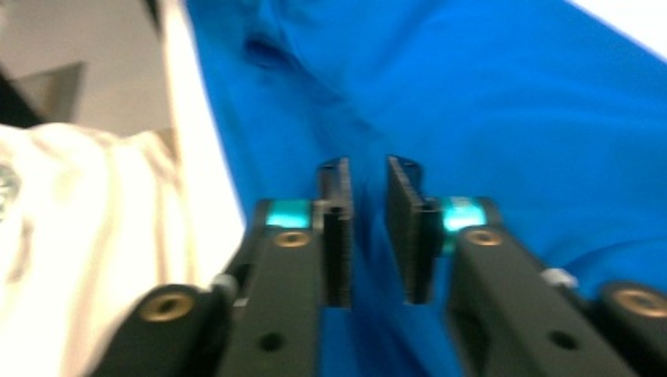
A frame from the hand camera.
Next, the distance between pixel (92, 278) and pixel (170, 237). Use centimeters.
4.3
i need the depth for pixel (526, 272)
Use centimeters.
6.3
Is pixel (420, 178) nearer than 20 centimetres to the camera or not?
yes
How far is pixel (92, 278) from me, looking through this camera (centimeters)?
17.7
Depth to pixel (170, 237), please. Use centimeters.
18.7
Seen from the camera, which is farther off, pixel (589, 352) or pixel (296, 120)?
pixel (296, 120)
